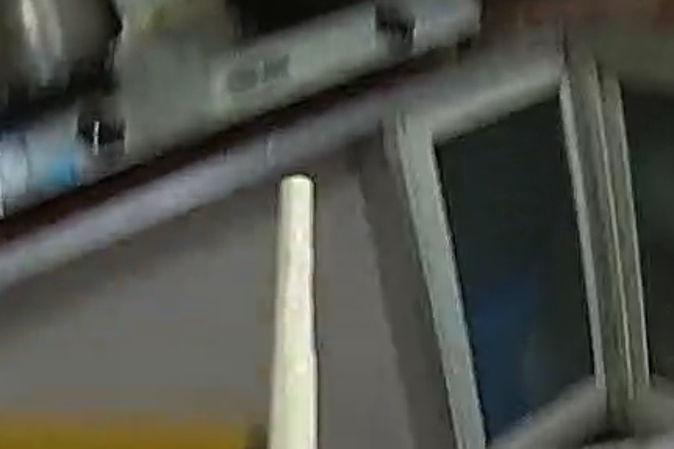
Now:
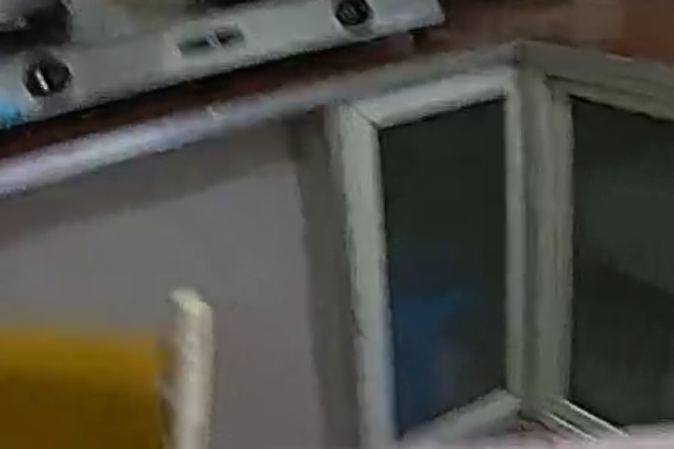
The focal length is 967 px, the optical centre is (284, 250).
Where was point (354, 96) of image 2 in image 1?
[406, 110]
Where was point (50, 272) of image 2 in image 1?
[128, 322]
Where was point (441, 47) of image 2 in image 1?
[486, 48]
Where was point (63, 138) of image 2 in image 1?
[124, 189]
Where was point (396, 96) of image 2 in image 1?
[448, 105]
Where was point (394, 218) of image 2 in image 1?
[461, 224]
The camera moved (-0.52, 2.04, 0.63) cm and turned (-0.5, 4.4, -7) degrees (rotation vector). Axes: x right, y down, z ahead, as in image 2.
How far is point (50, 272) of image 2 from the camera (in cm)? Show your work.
Same point in image 1: (128, 322)
Lens distortion: small
Corrected for the turn = (128, 322) rotated by (0.5, -4.4, 7) degrees = (44, 290)
Parallax in y = 290 - 272 = 18 px
Pixels from centre = 290 - 250 = 40 px
Depth = (focal length · move down - pixels from centre · move ahead) / parallax = (967 · 2.04 - 40 · 0.63) / 18 = (1972.68 - 25.2) / 18 = 1947.48 / 18 = 108.2 cm
